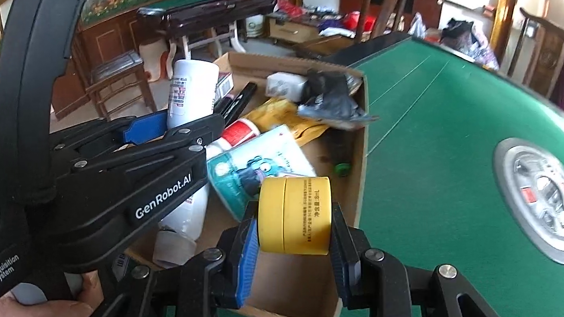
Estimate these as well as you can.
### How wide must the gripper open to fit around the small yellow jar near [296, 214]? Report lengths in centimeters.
Close to 3.2 centimeters.

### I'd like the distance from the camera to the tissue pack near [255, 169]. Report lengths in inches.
It's about 6.7 inches away.

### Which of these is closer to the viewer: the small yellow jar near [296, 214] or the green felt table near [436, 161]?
The small yellow jar is the nearer one.

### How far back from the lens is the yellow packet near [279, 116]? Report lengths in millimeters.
About 245 millimeters.

